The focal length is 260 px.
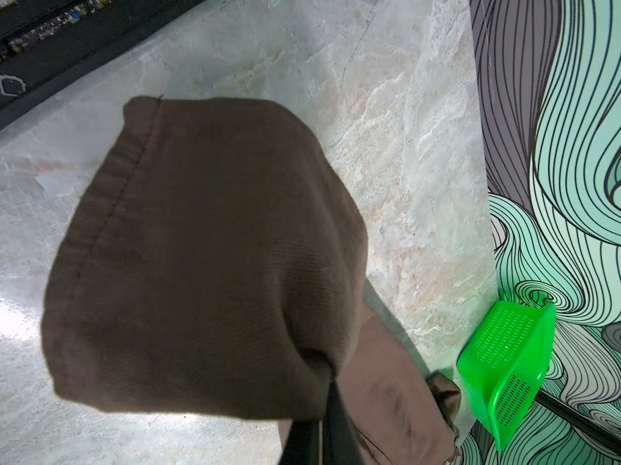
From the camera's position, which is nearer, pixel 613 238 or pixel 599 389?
pixel 613 238

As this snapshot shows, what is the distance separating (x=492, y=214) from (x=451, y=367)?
0.327 meters

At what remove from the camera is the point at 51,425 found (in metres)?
0.186

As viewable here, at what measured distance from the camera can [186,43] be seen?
0.575 feet

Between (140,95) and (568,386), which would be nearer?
(140,95)

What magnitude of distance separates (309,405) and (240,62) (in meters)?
0.208

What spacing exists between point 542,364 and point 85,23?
1.066 m

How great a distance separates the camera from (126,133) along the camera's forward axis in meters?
0.169

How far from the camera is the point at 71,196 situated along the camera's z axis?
0.534 ft

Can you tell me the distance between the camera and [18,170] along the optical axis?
0.148 metres

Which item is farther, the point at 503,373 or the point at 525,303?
the point at 525,303

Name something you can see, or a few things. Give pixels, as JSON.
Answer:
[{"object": "leg hem", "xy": [111, 192]}]

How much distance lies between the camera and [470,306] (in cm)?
54.6

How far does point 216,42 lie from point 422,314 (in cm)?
44.4

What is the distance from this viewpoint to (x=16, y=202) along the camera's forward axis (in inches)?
5.95

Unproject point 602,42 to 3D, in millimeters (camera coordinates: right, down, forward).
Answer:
(313, -190, 278)

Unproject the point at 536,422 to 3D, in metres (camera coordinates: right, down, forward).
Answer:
(0.716, 0.561, 0.790)

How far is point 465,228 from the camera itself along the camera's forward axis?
44.7cm
